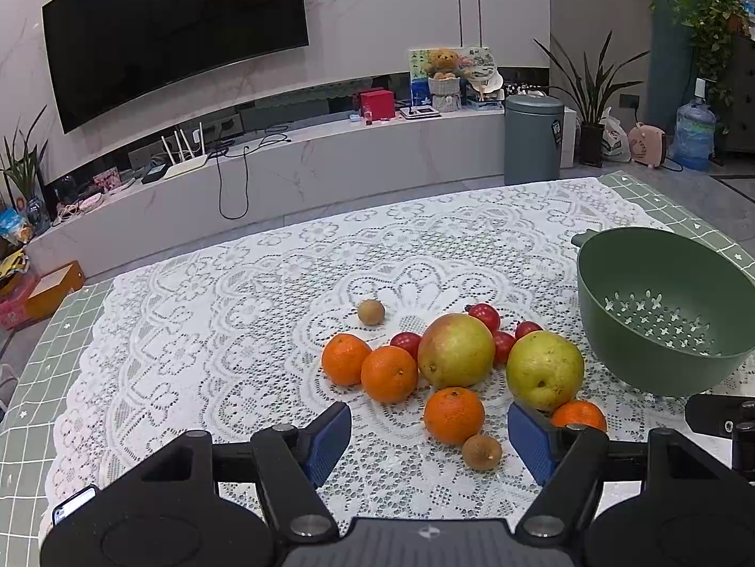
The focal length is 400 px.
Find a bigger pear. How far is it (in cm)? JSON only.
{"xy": [457, 347], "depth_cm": 30.6}
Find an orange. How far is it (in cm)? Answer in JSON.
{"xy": [454, 415], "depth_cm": 28.2}
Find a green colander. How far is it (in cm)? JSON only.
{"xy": [671, 316], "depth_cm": 38.9}
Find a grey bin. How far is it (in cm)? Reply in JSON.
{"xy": [534, 118], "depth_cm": 140.1}
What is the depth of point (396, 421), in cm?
31.7
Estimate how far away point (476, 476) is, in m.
0.275
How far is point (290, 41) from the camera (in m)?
1.273
